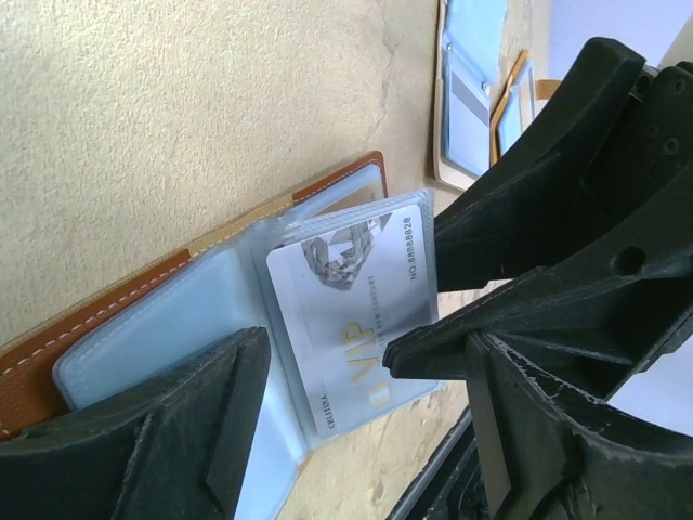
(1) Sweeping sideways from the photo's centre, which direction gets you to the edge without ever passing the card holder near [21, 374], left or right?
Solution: right
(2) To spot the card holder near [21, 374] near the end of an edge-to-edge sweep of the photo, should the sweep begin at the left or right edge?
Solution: right
